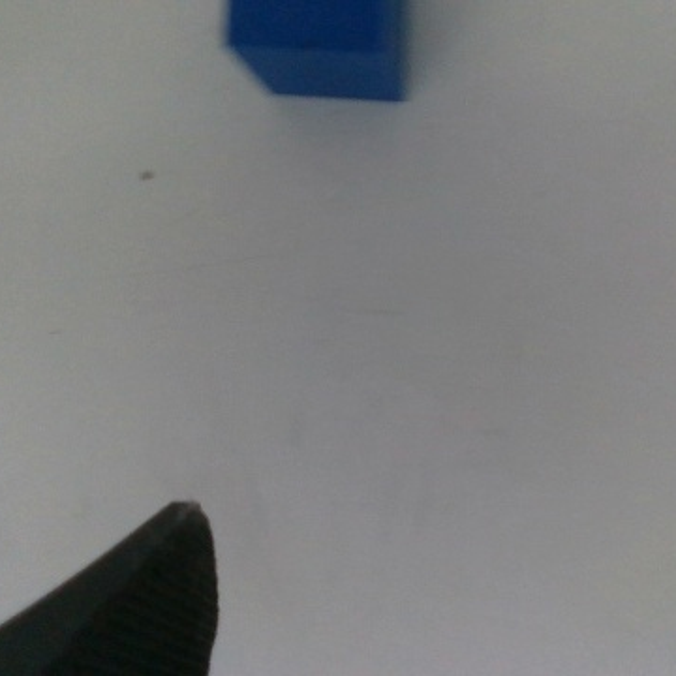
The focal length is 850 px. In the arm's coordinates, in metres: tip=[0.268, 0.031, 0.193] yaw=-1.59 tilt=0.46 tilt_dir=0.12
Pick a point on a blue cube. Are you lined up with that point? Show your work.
Blue cube: pixel (318, 47)
Where the gripper would land: (476, 488)
Offset right in the image ≈ -0.047 m
Offset up in the image ≈ 0.136 m
Image right, in the arm's axes = (cos(yaw), sin(yaw)) = (cos(-1.59), sin(-1.59)) = (-0.019, -1.000)
Image up, in the arm's axes = (-sin(yaw), cos(yaw)) = (1.000, -0.019)
Move = offset right × image right + offset up × image up = -0.047 × (-0.019, -1.000) + 0.136 × (1.000, -0.019) = (0.137, 0.044) m
Target = tip + move = (0.268, 0.031) + (0.137, 0.044) = (0.405, 0.075) m
Distance to move = √(0.137² + 0.044²) = 0.144 m
Lined up (within 0.02 m)? 0.144 ≥ 0.02, so no
